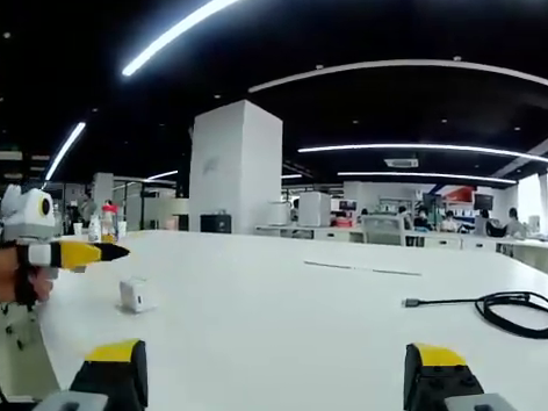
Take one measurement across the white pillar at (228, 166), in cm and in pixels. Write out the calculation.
True span ≈ 146.3 cm
Edge pixels: (191, 165), (282, 168)
Span in the image = sqrt((282 - 191)^2 + (168 - 165)^2) = 91 px
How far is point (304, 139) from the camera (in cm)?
488.1
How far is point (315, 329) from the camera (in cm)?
25.4
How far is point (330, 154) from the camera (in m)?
5.013
